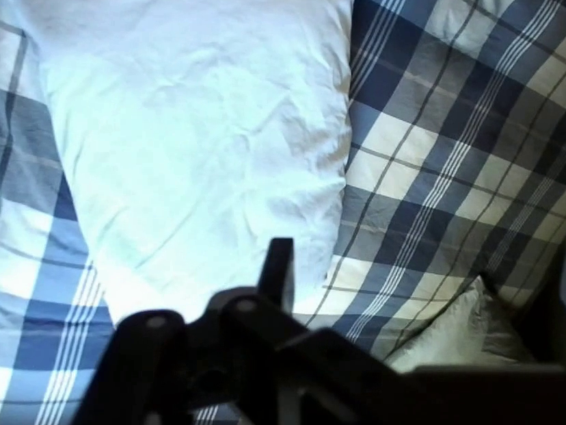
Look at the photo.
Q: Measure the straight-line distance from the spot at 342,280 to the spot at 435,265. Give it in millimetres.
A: 268
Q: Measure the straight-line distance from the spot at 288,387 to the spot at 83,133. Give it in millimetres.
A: 711
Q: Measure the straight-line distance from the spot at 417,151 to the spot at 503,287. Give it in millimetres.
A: 630
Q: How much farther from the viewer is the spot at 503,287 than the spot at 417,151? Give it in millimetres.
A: 392
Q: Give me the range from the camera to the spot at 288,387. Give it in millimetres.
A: 95
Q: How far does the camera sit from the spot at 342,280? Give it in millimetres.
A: 1115
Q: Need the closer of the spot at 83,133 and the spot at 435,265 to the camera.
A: spot at 83,133
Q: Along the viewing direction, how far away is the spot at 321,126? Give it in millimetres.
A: 828
